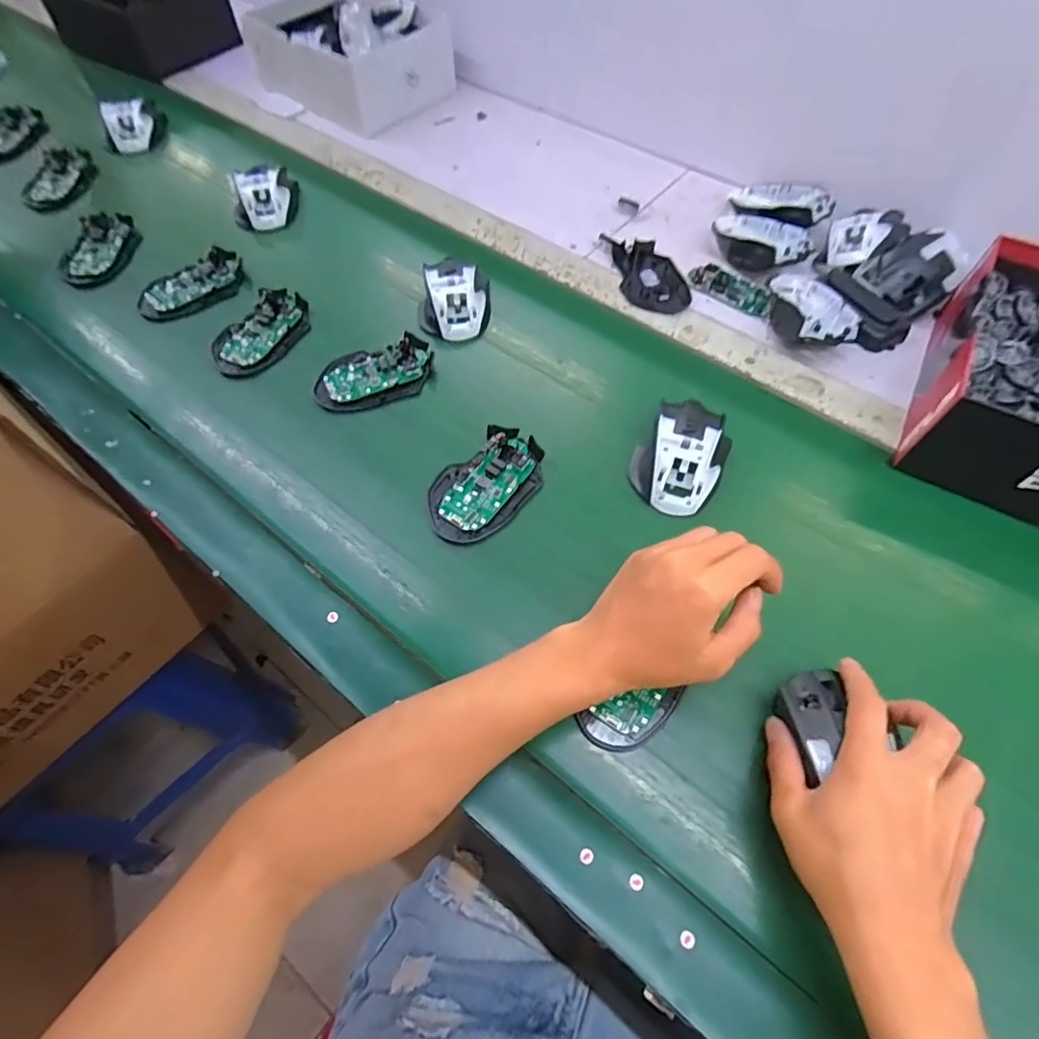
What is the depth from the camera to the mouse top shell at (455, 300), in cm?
56.8
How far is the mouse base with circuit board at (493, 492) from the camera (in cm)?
46.3
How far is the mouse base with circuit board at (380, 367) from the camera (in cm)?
52.8
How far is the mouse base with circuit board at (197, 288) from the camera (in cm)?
59.0
